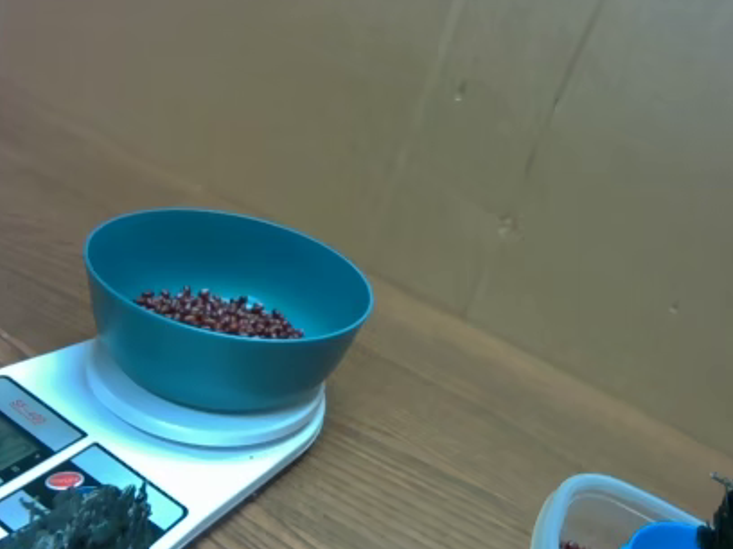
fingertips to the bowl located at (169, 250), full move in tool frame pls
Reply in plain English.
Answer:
In the end effector's own frame, reaching the bowl located at (169, 250) takes a move of 18.4 centimetres to the left, 6.1 centimetres down and 30.6 centimetres forward.
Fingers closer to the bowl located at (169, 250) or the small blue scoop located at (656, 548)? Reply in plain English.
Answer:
Looking at the small blue scoop located at (656, 548) and the bowl located at (169, 250), the one closer to the robot's fingers is the small blue scoop.
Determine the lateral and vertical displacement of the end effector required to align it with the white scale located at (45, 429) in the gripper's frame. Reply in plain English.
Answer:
Aligning the claw with the white scale located at (45, 429) in gripper coordinates takes 20.3 centimetres to the left and 11.3 centimetres down.
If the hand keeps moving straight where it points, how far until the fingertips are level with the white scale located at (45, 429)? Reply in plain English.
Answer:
In the pointing direction, the distance still to close between the jaws and the white scale is 17.3 centimetres.
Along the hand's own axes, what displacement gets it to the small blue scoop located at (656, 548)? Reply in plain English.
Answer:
The TCP reaches the small blue scoop located at (656, 548) after a tool-frame translation of 11.7 centimetres to the right, 17.3 centimetres down and 15.4 centimetres forward.
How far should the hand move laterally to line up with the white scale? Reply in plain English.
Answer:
Seen from the wrist camera, the white scale is offset from the fingertips by 20.3 centimetres to the left.
